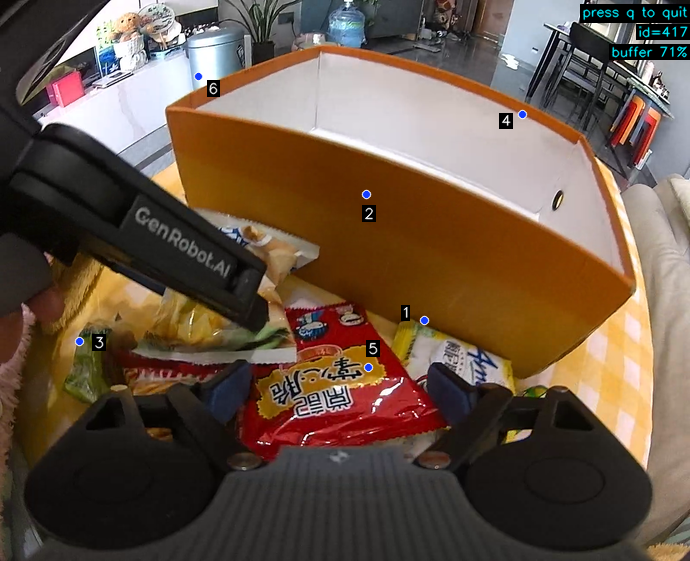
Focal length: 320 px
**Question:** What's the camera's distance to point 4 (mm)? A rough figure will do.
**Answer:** around 238 mm

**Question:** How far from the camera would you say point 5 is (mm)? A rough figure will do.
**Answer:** around 160 mm

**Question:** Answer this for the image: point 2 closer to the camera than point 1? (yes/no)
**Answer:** yes

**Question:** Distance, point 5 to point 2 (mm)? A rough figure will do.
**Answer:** around 85 mm

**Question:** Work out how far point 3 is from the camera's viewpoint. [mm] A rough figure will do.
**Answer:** around 146 mm

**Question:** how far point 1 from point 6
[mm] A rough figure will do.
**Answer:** around 1401 mm

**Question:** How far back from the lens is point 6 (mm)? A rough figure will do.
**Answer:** around 1034 mm

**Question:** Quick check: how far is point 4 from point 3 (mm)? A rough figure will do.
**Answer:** around 397 mm

